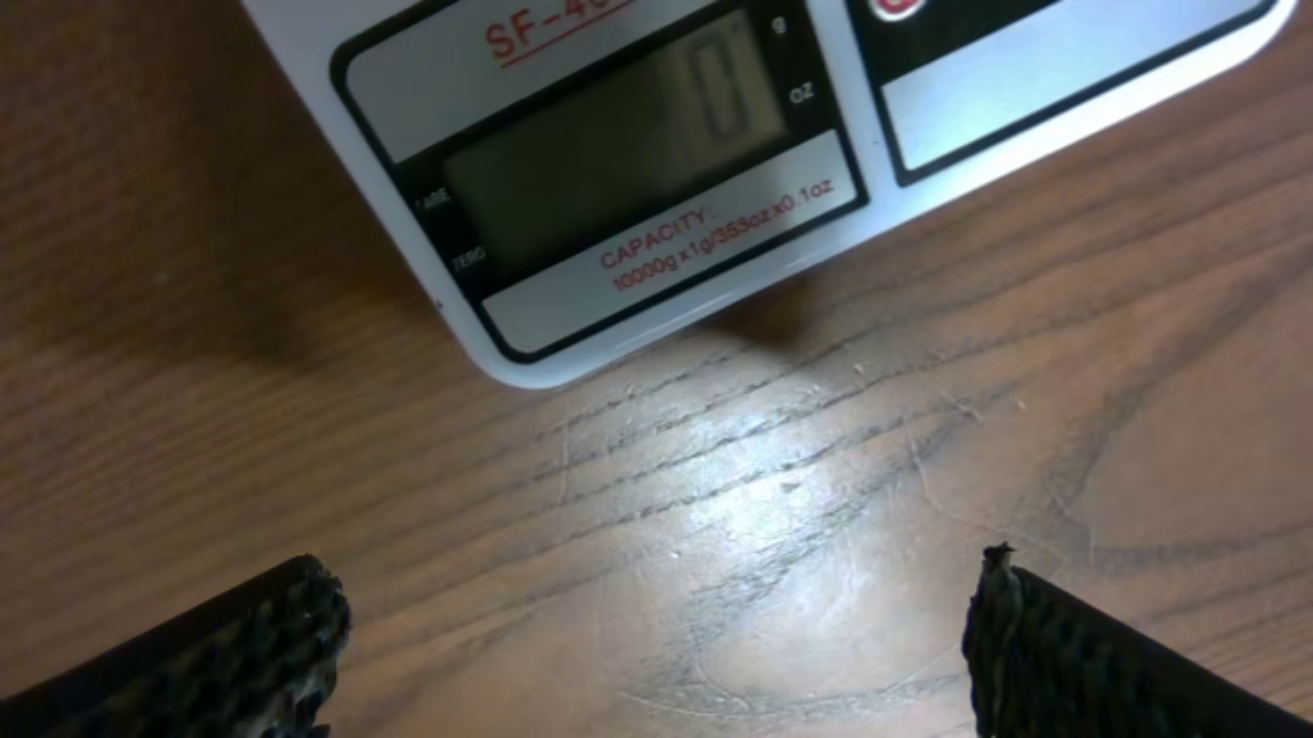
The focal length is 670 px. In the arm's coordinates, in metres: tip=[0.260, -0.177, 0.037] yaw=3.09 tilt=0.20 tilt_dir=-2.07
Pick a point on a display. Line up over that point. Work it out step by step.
Display: pixel (604, 154)
Where the gripper would land: (636, 463)
Error right in the picture ≈ -0.006 m
Error up in the picture ≈ 0.062 m
Picture right, in the arm's axes = (cos(yaw), sin(yaw)) = (cos(3.09), sin(3.09)) = (-0.999, 0.052)
Picture up, in the arm's axes = (-sin(yaw), cos(yaw)) = (-0.052, -0.999)
Move = error right * picture right + error up * picture up = -0.006 * (-0.999, 0.052) + 0.062 * (-0.052, -0.999) = (0.003, -0.062) m
New position = tip + move = (0.260, -0.177) + (0.003, -0.062) = (0.263, -0.239) m
Length of the move = sqrt(0.003^2 + (-0.062)^2) = 0.062 m
Lined up to begin with (within 0.02 m)? 0.062 >= 0.02, so no
